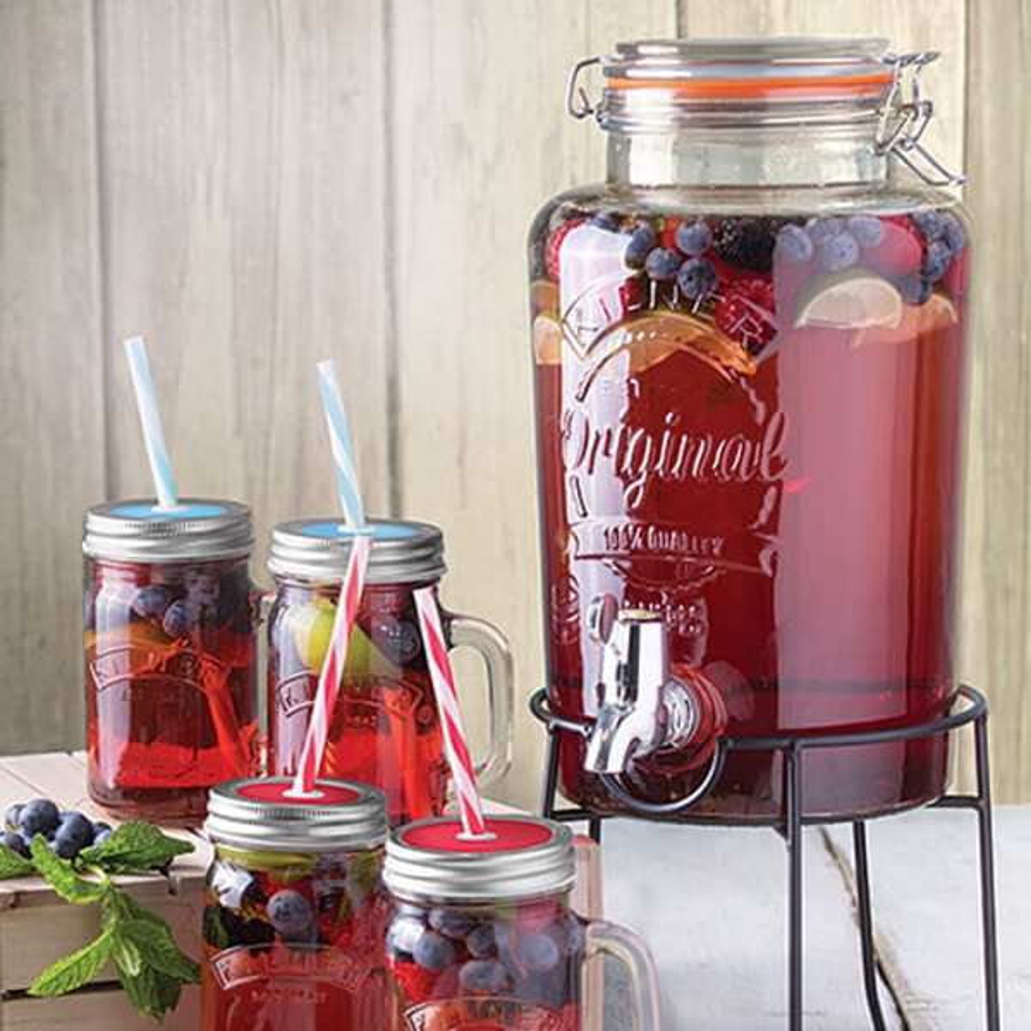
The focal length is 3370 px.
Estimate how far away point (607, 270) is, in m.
1.361
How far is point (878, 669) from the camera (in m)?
1.371
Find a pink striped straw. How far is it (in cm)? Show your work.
Pixel: (332, 671)
Opposite edges: (301, 794), (366, 533)
Size in the image = √((366 − 301)² + (794 − 533)²) = 269 px
True size ≈ 11.0 cm
Distance = focal length × true size / size in the image = 3370 × 11.0 / 269 = 137.8 cm
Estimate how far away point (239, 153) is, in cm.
189.3
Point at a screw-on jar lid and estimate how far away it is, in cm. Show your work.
Pixel: (480, 860)
Opposite edges: (385, 863), (574, 856)
Size in the image = √((574 − 385)² + (863 − 856)²) = 189 px
True size ≈ 7.2 cm
Distance = focal length × true size / size in the image = 3370 × 7.2 / 189 = 128.4 cm
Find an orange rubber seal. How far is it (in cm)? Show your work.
Pixel: (760, 88)
Opposite edges: (609, 88), (890, 81)
Size in the image = √((890 − 609)² + (88 − 81)²) = 281 px
True size ≈ 11.3 cm
Distance = focal length × true size / size in the image = 3370 × 11.3 / 281 = 135.5 cm
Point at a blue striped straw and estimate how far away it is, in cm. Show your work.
Pixel: (152, 423)
Opposite edges: (133, 337), (169, 507)
Size in the image = √((169 − 133)² + (507 − 337)²) = 174 px
True size ≈ 7.9 cm
Distance = focal length × true size / size in the image = 3370 × 7.9 / 174 = 153.0 cm
